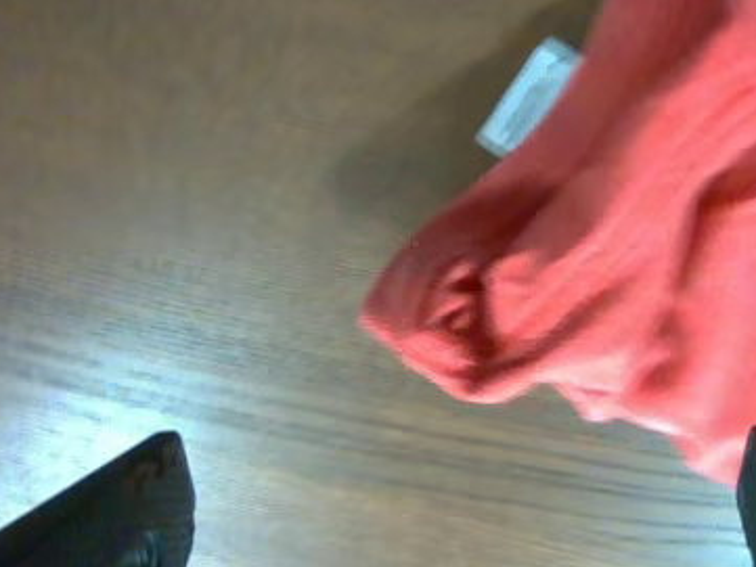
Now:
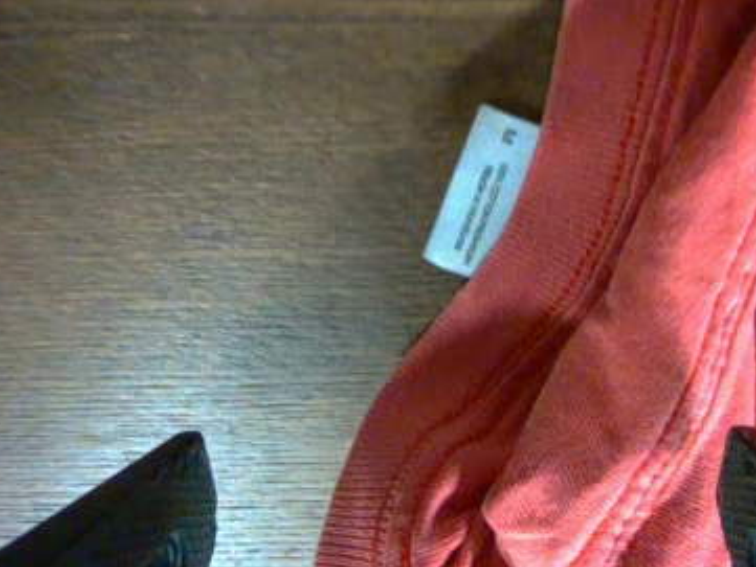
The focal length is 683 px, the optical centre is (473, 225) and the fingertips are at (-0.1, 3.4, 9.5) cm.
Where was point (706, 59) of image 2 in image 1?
[691, 32]
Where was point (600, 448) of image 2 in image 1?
[568, 246]
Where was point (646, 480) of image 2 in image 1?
[594, 264]
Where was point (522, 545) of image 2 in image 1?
[505, 294]
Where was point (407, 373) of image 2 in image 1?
[449, 211]
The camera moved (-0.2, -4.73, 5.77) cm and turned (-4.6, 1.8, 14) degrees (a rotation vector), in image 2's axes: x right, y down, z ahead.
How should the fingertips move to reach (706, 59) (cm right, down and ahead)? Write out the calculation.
Match in image 1: (691, 32)
Lens distortion: small
Without the rotation = (691, 32) rotated by (4.6, -1.8, -14) degrees = (613, -72)
Shift in y = -72 − 59 = -131 px
Pixels from centre = -72 − 225 = -297 px
Depth = (focal length × move down − pixels from centre × move ahead) ÷ shift = (683 × (-4.73) − (-297) × 5.77) ÷ (-131) = (-3230.59 − (-1713.69)) ÷ (-131) = -1516.9 ÷ (-131) = 11.6 cm
Right of the camera = (x − centre x) × depth ÷ focal length = (706 − 473) × 11.6 ÷ 683 = 4.0 cm
Down from the camera = (y − centre y) × depth ÷ focal length = (59 − 225) × 11.6 ÷ 683 = -2.8 cm
Offset = (right, down, depth) − fingertips = (4.0, -2.8, 11.6) − (-0.1, 3.4, 9.5) = (4.1, -6.2, 2.1) cm
Is that point where the fingertips would close? no
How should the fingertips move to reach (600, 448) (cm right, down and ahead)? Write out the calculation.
Match in image 1: (568, 246)
Lens distortion: small
Without the rotation = (568, 246) rotated by (4.6, -1.8, -14) degrees = (542, 171)
Shift in y = 171 − 448 = -277 px
Pixels from centre = 171 − 225 = -54 px
Depth = (focal length × move down − pixels from centre × move ahead) ÷ shift = (683 × (-4.73) − (-54) × 5.77) ÷ (-277) = (-3230.59 − (-311.58)) ÷ (-277) = -2919.01 ÷ (-277) = 10.5 cm
Right of the camera = (x − centre x) × depth ÷ focal length = (600 − 473) × 10.5 ÷ 683 = 2.0 cm
Down from the camera = (y − centre y) × depth ÷ focal length = (448 − 225) × 10.5 ÷ 683 = 3.4 cm
Offset = (right, down, depth) − fingertips = (2.0, 3.4, 10.5) − (-0.1, 3.4, 9.5) = (2.1, 0.0, 1.0) cm
Is that point where the fingertips would close? maybe
